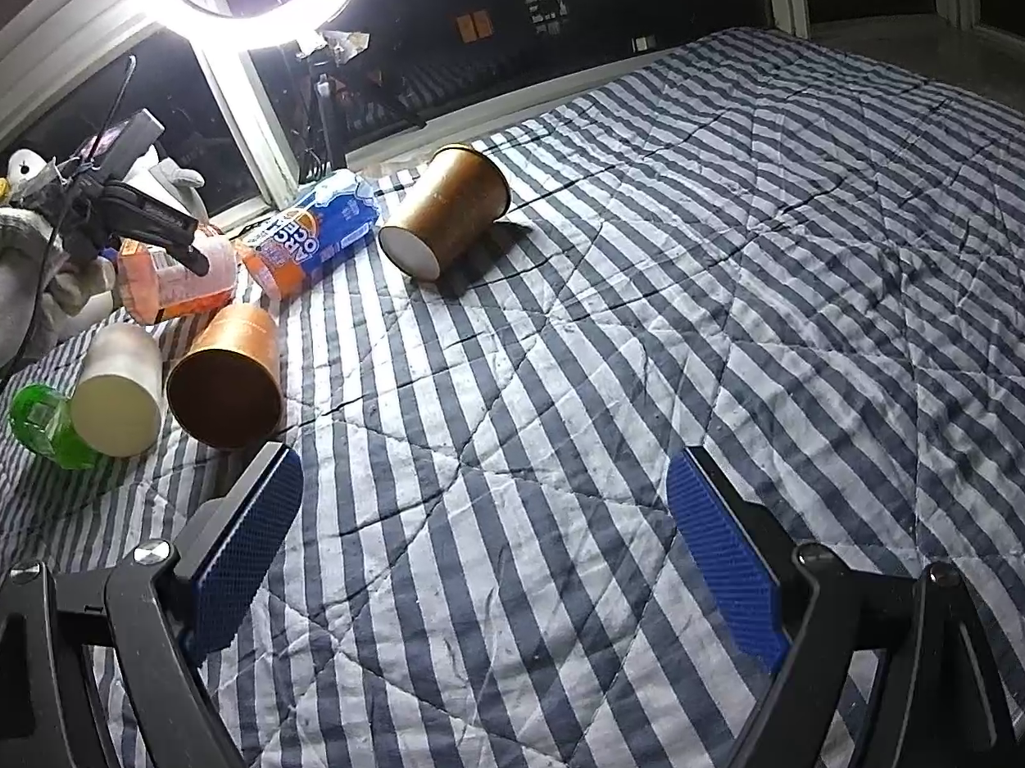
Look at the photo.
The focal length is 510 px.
Q: how wide is the brown cup seen at (460, 195), more than 1 inch?
1) No
2) Yes
A: 2)
Q: Estimate the physical length of the brown cup seen at (460, 195) from the picture.
1) 8 inches
2) 4 inches
3) 14 inches
4) 2 inches
A: 2)
Q: Find the real distance, not the image one, between the brown cup seen at (460, 195) and the green bottle seen at (59, 443).
1) 30 inches
2) 15 inches
A: 2)
